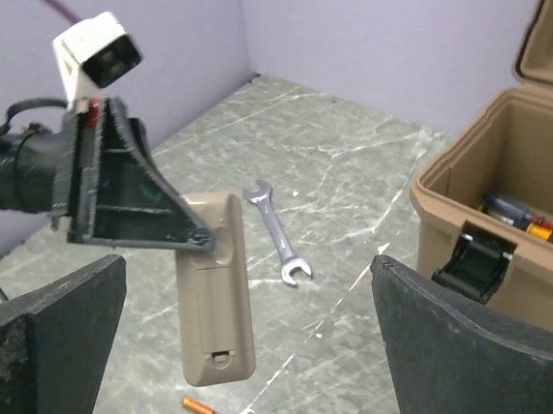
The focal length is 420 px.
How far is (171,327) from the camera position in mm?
569

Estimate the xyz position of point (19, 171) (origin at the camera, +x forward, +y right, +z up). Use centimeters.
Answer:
(27.4, -17.2, 2.4)

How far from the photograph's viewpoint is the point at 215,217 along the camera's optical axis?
29.2cm

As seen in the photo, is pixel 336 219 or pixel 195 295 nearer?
pixel 195 295

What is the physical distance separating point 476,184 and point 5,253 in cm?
80.2

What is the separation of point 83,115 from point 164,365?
0.37 metres

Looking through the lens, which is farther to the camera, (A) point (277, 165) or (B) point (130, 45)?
(A) point (277, 165)

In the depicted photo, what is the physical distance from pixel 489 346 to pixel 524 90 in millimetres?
557

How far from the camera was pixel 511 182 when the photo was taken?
0.60 metres

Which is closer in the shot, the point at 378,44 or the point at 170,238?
the point at 170,238

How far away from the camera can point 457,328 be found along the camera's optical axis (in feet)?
0.27

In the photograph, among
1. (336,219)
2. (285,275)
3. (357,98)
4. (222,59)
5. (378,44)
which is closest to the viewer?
(285,275)

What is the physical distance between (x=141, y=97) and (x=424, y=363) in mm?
836

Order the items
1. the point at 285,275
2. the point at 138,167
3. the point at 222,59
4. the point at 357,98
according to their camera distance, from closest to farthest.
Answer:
the point at 138,167 < the point at 285,275 < the point at 357,98 < the point at 222,59

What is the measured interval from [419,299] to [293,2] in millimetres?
836

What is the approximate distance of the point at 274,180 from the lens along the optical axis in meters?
0.74

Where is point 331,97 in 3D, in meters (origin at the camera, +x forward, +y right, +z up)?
(0.892, 0.115, 0.231)

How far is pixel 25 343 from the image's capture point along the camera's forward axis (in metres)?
0.09

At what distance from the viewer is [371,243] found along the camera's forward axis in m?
0.62

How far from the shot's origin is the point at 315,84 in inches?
36.28

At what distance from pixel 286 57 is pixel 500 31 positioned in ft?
1.48

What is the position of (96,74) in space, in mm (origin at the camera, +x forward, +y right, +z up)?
(287, -125, 92)

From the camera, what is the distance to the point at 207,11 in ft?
2.86
